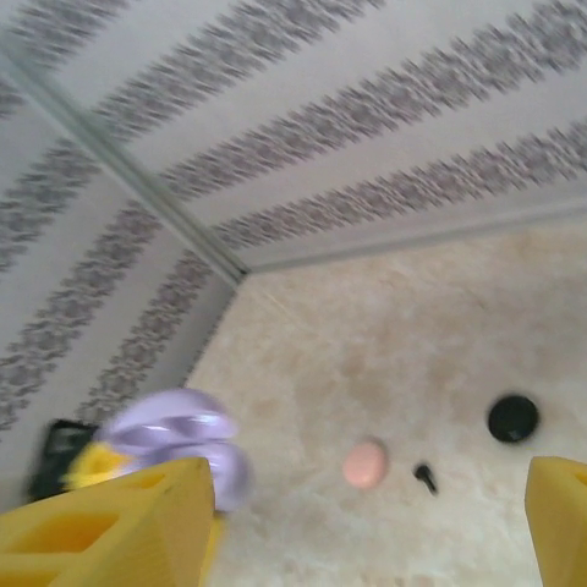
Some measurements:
### Give me the depth of the black round disc located at (511, 421). (Unit: metres) Reply in plain English.
Somewhere near 0.442m.

### Left of the end effector or right of it, where's the black round disc located at (511, 421)? Reply in plain English.
Looks like right.

